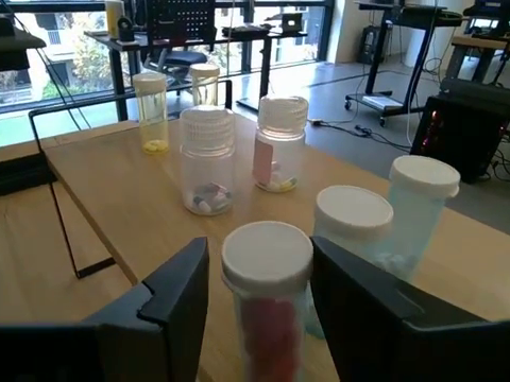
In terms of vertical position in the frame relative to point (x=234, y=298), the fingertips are further up.
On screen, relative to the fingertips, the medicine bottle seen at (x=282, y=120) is higher.
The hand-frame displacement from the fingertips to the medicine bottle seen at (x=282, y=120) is 2 centimeters to the right, 2 centimeters up and 13 centimeters forward.
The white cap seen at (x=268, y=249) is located 1 centimeter from the end effector's fingertips.
